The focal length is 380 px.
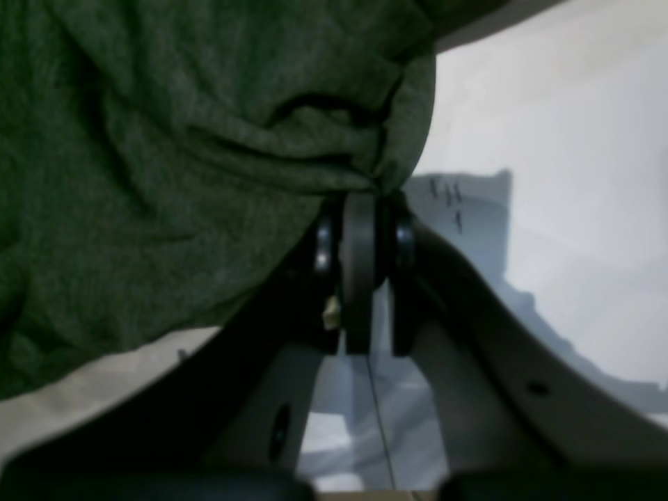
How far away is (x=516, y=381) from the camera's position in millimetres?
55

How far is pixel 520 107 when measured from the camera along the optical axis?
0.328 feet

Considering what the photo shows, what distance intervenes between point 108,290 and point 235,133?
70 mm

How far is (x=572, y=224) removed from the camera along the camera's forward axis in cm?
10.7

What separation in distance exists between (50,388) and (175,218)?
3.93 inches

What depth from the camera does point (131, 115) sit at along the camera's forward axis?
11.9cm

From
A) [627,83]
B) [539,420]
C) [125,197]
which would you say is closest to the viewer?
[539,420]

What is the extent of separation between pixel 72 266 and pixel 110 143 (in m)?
0.04

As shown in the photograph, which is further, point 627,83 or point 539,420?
point 627,83

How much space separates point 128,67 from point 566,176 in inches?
4.94

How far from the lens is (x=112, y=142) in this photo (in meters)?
0.12

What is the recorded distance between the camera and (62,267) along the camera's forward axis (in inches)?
5.26

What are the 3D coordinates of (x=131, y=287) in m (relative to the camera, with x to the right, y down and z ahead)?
(-0.065, 0.012, 0.131)

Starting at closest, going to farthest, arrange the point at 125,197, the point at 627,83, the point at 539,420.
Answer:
the point at 539,420
the point at 627,83
the point at 125,197

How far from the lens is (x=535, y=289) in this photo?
116 mm

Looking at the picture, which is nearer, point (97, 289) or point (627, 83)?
point (627, 83)

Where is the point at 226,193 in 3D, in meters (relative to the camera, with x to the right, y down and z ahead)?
(-0.032, -0.017, 0.118)

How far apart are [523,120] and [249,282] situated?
0.308ft

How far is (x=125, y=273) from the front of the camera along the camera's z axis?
13.1cm

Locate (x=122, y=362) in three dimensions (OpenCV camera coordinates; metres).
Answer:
(-0.077, 0.041, 0.149)

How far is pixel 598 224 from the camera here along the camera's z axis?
106 millimetres

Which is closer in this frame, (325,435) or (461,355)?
(461,355)
